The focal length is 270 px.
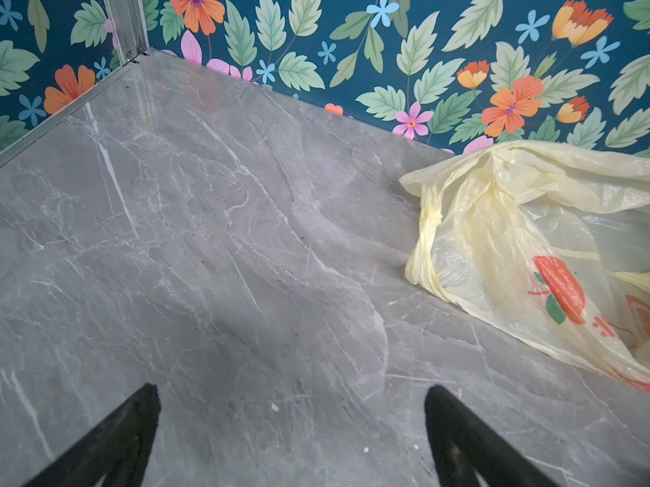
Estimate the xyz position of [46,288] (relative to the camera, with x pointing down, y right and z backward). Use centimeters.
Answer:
(3.2, -21.0, -18.2)

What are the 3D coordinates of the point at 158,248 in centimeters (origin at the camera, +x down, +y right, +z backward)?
(0.4, -14.8, -22.7)

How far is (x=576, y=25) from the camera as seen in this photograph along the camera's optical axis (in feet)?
1.25

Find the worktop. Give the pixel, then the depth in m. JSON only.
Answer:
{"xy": [215, 253], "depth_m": 0.242}

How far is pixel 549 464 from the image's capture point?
23.3 centimetres

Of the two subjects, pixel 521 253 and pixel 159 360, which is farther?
pixel 521 253

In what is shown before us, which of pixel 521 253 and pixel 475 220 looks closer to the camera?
pixel 521 253

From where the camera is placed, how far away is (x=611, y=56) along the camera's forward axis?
39.9cm

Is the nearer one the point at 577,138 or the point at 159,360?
the point at 159,360

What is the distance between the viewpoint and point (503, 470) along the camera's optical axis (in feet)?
0.20

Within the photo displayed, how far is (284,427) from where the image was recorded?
0.610ft

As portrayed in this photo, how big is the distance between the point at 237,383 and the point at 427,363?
162 mm

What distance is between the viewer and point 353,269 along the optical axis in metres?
0.28

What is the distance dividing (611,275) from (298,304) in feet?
1.42

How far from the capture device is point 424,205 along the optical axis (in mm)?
241

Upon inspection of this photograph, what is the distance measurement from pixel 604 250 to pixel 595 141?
0.16 metres

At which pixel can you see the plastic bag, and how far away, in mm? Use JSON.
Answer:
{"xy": [511, 202], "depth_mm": 283}

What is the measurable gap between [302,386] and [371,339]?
72 millimetres

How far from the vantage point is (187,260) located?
229 millimetres
